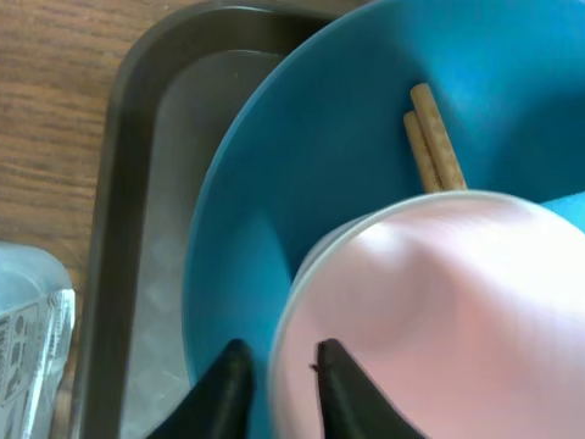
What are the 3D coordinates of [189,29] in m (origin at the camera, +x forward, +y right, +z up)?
(0.163, -0.043, 0.079)

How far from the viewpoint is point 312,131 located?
148 millimetres

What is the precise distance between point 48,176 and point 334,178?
115 millimetres

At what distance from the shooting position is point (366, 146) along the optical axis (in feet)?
0.544

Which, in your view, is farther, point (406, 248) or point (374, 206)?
point (374, 206)

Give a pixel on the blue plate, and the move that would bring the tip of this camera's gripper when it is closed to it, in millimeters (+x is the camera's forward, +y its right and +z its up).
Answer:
(313, 160), offset (61, 12, 57)

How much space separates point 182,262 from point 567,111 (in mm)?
163

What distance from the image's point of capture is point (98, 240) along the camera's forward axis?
15.2 cm

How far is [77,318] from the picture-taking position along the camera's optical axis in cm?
14.8

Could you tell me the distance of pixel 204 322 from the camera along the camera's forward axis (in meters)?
0.120

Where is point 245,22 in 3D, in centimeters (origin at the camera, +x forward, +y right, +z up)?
(16.6, -2.0, 8.3)

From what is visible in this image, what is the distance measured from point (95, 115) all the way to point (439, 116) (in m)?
0.138

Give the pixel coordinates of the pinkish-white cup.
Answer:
(472, 318)

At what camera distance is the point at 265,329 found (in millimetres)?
140

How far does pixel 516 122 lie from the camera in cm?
16.6

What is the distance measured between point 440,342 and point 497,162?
0.290ft

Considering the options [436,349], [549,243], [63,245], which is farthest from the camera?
[63,245]

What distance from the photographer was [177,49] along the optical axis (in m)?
0.161

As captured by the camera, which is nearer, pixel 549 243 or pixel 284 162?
pixel 549 243
